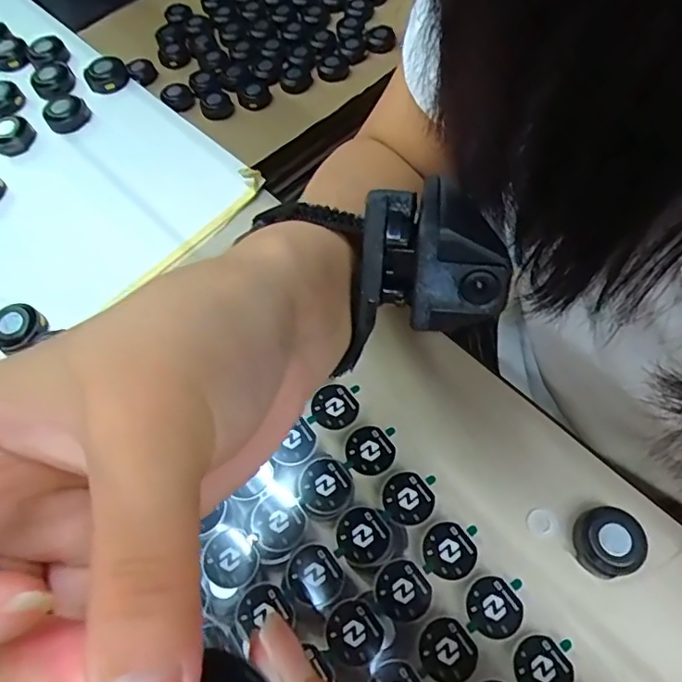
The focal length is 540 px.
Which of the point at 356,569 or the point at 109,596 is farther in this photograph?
the point at 356,569

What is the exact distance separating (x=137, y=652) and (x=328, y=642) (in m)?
0.176

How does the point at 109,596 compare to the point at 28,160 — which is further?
the point at 28,160

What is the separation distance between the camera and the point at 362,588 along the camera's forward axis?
0.790 ft

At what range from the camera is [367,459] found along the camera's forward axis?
266 mm

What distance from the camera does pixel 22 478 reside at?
0.342 ft

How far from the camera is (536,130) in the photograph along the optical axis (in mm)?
204

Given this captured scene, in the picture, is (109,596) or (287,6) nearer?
(109,596)

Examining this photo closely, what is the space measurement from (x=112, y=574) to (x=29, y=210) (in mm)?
368

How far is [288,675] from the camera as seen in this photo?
0.318 ft

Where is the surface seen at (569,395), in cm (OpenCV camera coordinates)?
(12.0, 2.9, 28.5)

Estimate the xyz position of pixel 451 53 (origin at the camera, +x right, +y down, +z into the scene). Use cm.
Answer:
(3.5, -9.1, 17.1)

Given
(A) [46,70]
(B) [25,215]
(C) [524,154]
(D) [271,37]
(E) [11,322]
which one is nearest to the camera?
(C) [524,154]

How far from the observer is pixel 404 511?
0.836 ft

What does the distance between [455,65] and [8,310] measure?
0.284m

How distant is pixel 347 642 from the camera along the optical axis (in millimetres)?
232

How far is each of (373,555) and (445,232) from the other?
0.161 metres

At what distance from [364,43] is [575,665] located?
0.551 metres

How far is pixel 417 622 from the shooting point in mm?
234

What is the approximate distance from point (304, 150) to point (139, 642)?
509mm

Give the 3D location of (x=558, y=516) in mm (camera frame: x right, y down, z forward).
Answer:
(105, 85, 261)

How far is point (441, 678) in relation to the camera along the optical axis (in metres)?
0.224

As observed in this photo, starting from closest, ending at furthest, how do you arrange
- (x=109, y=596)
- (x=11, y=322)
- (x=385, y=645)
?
(x=109, y=596)
(x=385, y=645)
(x=11, y=322)
